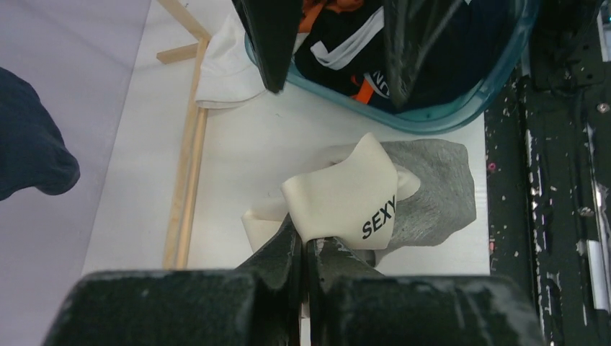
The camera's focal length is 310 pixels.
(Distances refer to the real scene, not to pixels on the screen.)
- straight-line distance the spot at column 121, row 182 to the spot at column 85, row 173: 6.6 centimetres
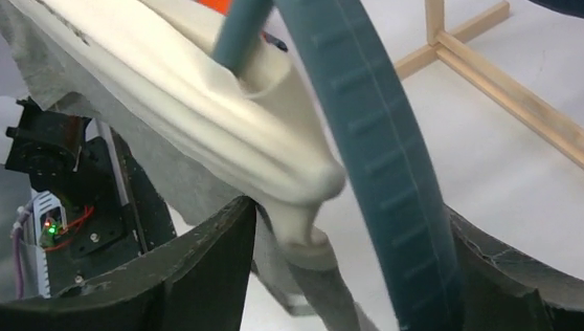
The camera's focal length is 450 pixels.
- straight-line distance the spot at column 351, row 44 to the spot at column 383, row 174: 2.0 centimetres
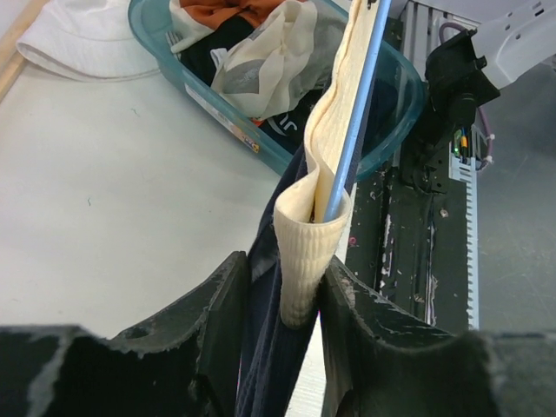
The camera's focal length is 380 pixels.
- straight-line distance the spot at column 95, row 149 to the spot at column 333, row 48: 31.0 centimetres
